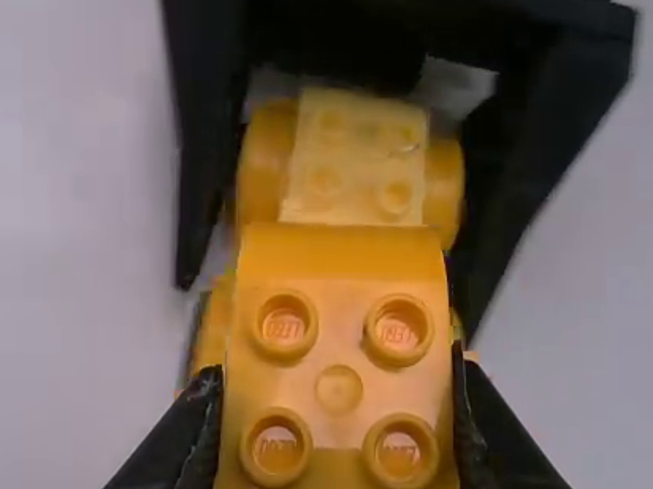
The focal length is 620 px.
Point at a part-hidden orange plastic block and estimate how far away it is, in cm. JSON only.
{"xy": [341, 323], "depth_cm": 8.9}
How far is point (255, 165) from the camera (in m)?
0.15
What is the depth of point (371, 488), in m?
0.06
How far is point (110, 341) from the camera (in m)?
0.15
